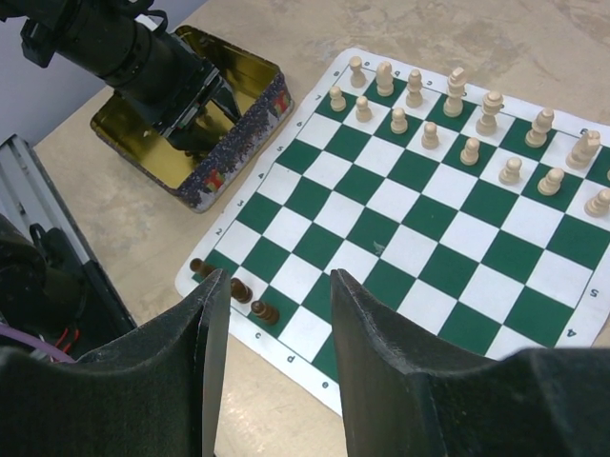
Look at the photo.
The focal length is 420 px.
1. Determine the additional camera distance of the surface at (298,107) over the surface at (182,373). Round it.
39 cm
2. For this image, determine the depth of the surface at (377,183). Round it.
41 cm
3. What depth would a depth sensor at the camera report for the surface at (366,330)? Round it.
9 cm
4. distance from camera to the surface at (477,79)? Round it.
43 cm
